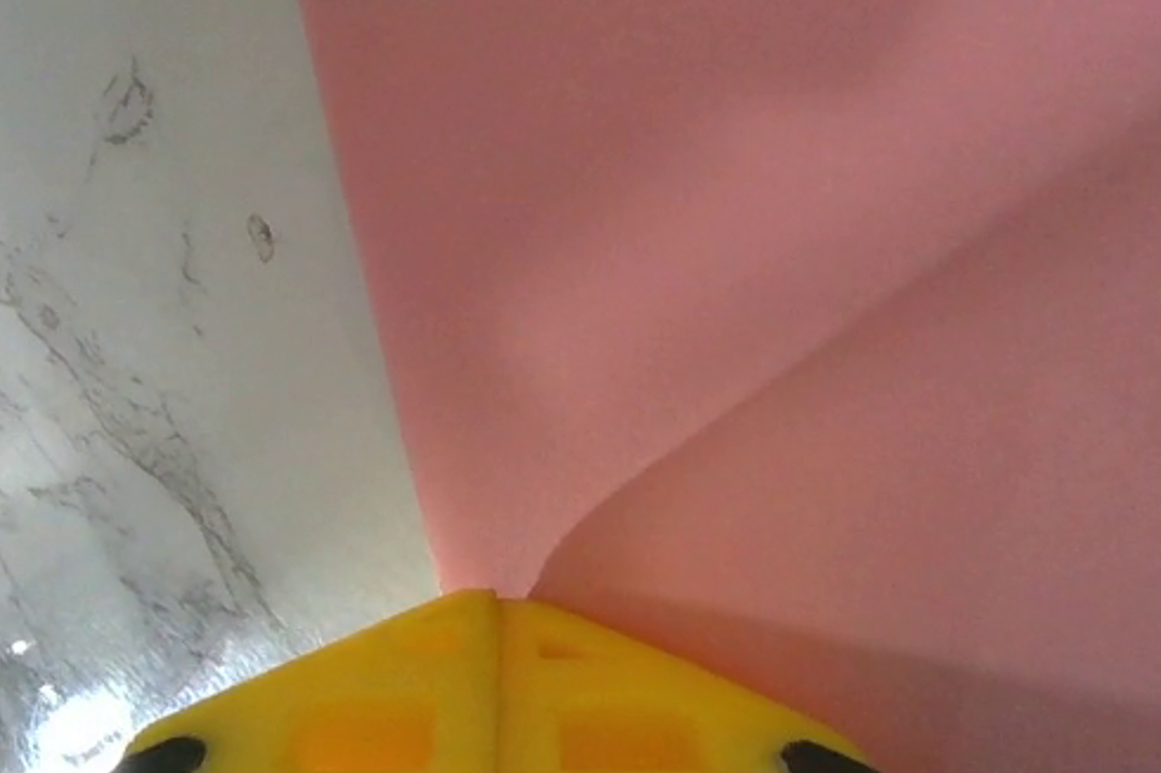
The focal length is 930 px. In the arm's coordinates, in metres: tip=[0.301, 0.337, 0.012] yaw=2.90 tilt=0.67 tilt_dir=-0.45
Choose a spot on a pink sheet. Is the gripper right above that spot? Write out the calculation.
Pink sheet: pixel (786, 65)
Where the gripper would land: (508, 638)
Error right in the picture ≈ 0.025 m
Error up in the picture ≈ 0.058 m
Picture right, in the arm's axes = (cos(yaw), sin(yaw)) = (cos(2.90), sin(2.90)) = (-0.971, 0.239)
Picture up, in the arm's axes = (-sin(yaw), cos(yaw)) = (-0.239, -0.971)
Move = error right × picture right + error up × picture up = 0.025 × (-0.971, 0.239) + 0.058 × (-0.239, -0.971) = (-0.038, -0.050) m
Goal = tip + move = (0.301, 0.337) + (-0.038, -0.050) = (0.263, 0.287) m
Distance to move = √((-0.038)² + (-0.050)²) = 0.063 m
Lined up (within 0.02 m)? 0.063 ≥ 0.02, so no
